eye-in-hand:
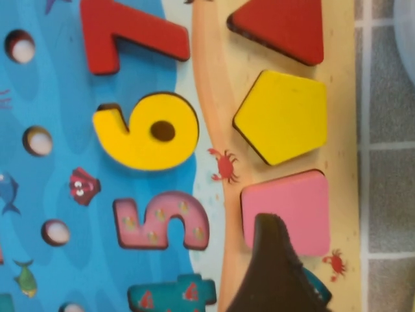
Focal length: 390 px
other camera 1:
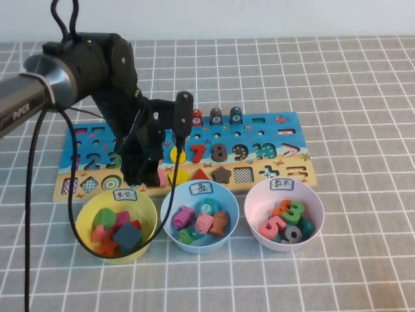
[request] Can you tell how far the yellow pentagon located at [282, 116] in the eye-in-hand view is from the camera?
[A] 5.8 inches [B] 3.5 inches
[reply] A
